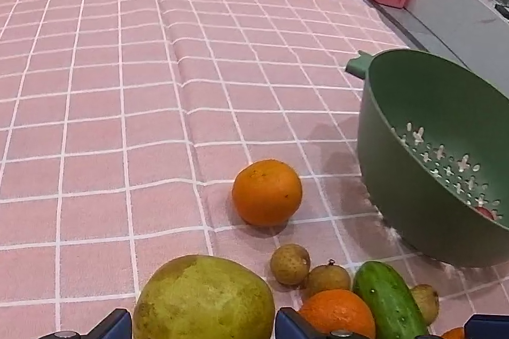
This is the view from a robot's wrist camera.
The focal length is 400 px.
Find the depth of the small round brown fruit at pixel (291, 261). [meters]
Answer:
About 0.224 m.
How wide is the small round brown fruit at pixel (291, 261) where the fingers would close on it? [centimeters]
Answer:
2.3 cm, roughly.
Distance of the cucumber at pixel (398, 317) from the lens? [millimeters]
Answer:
The cucumber at pixel (398, 317) sits about 194 mm away.
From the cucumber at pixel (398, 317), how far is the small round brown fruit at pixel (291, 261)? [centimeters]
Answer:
About 6.9 cm apart.
